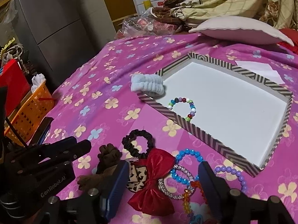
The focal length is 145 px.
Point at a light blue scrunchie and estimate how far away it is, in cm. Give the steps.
Location: (147, 84)
Endpoints: (130, 84), (165, 86)
Size in pixels = √((165 − 130)² + (86 − 84)²) = 35 px
Actual size ≈ 8.3 cm
Distance = focal length × actual size ÷ size in pixels = 145 × 8.3 ÷ 35 = 34.4 cm
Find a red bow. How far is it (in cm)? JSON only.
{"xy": [155, 184], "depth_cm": 21.2}
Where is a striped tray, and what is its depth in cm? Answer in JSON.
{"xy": [192, 128], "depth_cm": 24.7}
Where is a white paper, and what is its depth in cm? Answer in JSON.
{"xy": [258, 69], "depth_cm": 35.4}
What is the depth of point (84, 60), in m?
1.263
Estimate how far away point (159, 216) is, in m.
0.191
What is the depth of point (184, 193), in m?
0.193
